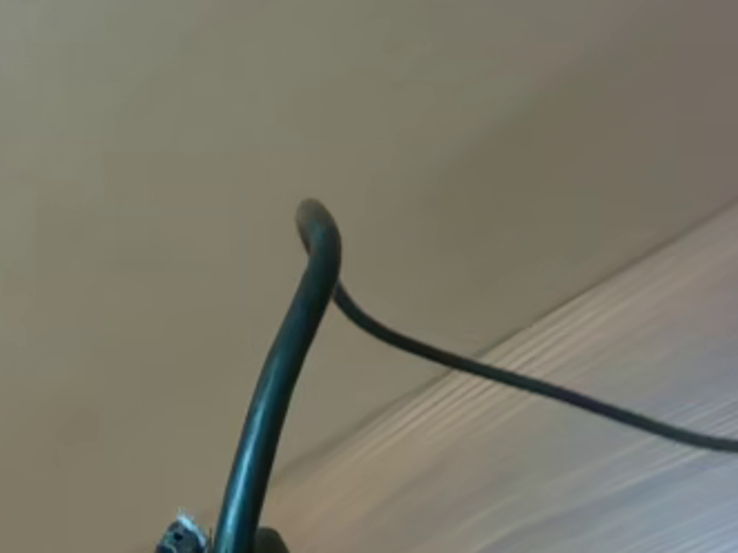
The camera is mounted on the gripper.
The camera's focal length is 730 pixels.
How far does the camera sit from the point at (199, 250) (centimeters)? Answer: Approximately 50.5 centimeters
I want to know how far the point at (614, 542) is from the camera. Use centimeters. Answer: Approximately 53.6 centimeters
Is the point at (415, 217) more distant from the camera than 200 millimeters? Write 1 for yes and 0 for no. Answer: 1
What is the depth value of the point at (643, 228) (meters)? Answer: Approximately 0.612 meters
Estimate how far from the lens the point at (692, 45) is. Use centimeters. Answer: Approximately 50.3 centimeters
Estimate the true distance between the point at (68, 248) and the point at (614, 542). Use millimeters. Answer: Approximately 432 millimeters
